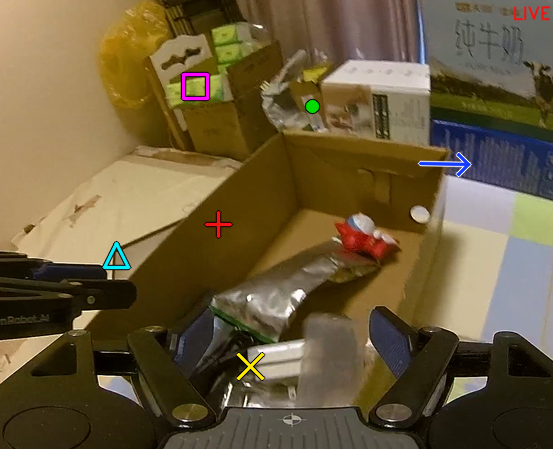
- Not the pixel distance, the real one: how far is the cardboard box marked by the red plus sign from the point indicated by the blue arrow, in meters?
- 0.372 m
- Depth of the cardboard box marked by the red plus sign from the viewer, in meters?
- 0.371 m
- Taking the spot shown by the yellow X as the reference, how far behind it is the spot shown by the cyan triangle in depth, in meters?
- 0.543 m
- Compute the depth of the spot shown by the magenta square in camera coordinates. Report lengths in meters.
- 1.102 m
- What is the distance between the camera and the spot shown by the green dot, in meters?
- 1.116 m
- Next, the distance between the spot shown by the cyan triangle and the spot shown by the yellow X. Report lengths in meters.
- 0.667 m
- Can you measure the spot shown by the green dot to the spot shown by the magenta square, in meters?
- 0.404 m
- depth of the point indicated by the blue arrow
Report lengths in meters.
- 0.461 m
